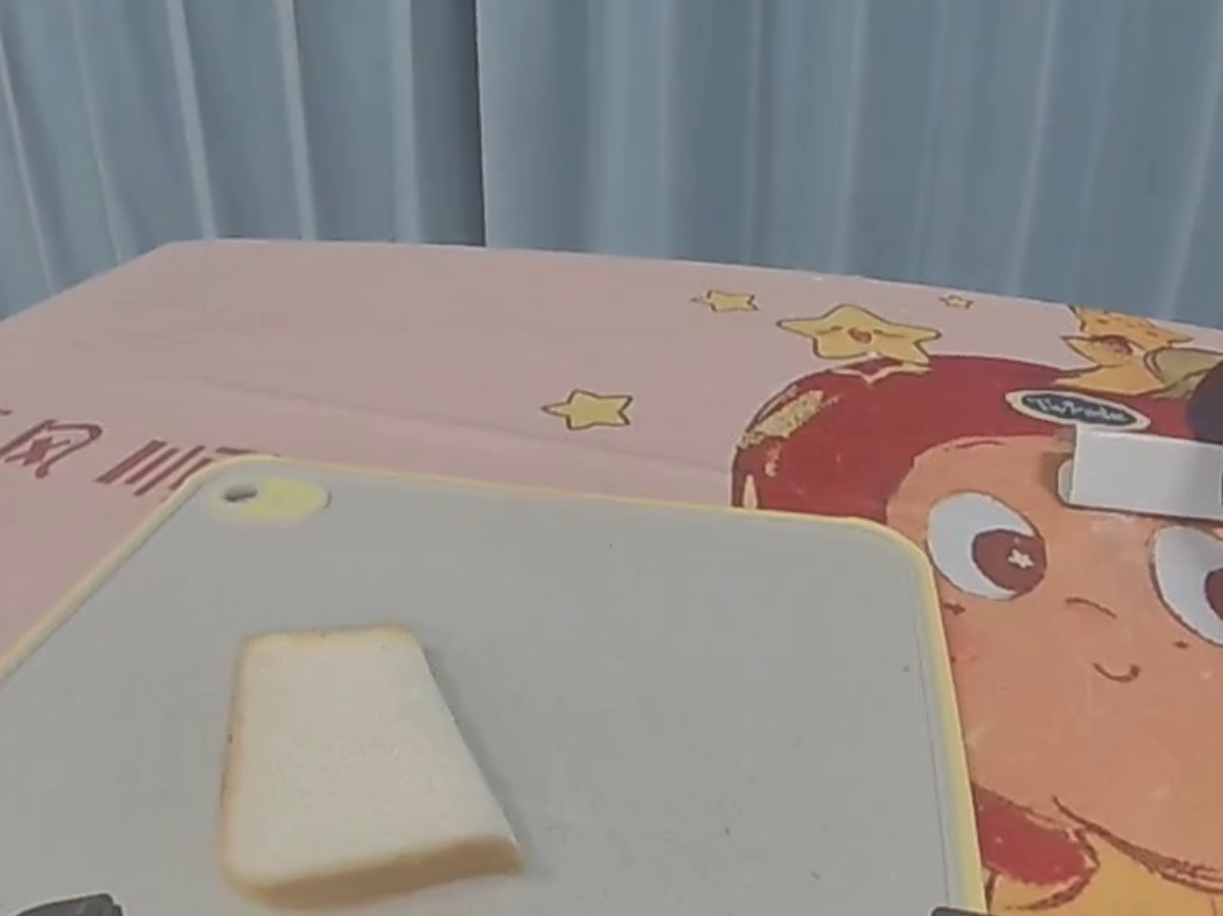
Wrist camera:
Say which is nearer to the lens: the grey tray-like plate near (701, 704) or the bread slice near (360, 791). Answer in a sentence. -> Of the grey tray-like plate near (701, 704) and the bread slice near (360, 791), the camera is closer to the bread slice.
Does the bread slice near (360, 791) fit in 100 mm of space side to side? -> yes
